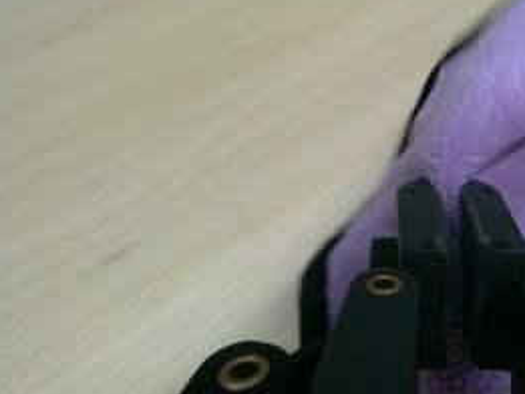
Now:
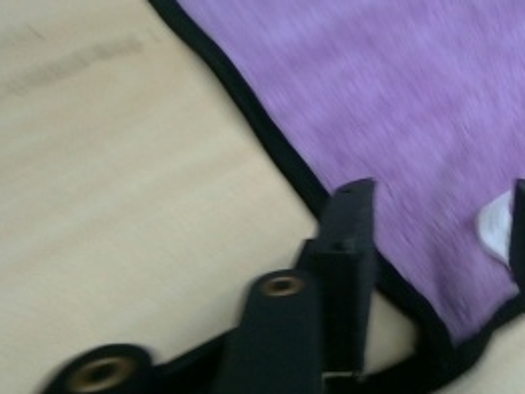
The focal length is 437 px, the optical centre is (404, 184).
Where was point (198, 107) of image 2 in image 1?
out of view
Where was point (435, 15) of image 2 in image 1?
out of view
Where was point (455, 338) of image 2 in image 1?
out of view
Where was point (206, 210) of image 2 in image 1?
out of view
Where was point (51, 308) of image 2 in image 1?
out of view
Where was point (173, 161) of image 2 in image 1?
out of view
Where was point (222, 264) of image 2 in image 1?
out of view
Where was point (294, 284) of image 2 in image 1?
on the gripper
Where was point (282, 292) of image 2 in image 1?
on the gripper
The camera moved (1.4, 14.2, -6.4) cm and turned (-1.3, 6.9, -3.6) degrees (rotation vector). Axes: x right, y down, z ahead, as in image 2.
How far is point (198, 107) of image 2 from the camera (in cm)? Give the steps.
Same point in image 1: out of view, so can't triangulate
Depth ≈ 16.8 cm
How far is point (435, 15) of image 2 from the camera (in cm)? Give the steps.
Same point in image 1: out of view, so can't triangulate
Depth ≈ 21.8 cm
